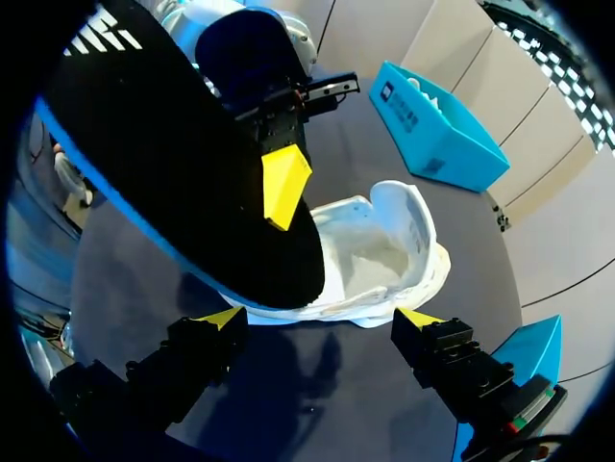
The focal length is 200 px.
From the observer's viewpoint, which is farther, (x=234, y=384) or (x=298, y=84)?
(x=234, y=384)

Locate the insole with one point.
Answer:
(184, 164)

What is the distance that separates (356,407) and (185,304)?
9.42 inches

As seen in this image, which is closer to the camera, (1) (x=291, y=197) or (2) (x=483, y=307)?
(1) (x=291, y=197)

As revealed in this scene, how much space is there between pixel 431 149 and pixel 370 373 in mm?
384

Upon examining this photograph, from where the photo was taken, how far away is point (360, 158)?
1.182 feet

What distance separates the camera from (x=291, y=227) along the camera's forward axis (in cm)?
11.1

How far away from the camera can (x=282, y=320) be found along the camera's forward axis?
0.202 metres

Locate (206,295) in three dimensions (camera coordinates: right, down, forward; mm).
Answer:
(-132, 68, 199)

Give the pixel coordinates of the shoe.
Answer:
[384, 252]

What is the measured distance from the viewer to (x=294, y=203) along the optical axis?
10.4 centimetres

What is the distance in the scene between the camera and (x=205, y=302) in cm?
19.6

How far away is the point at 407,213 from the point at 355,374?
197 millimetres

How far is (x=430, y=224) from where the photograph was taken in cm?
10.2

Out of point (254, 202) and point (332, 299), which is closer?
point (254, 202)

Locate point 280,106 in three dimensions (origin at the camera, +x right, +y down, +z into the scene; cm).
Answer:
(-2.8, -8.7, 11.4)

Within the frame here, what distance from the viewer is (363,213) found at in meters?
0.164

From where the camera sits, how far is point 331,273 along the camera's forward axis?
0.726ft

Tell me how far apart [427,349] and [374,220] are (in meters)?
0.117
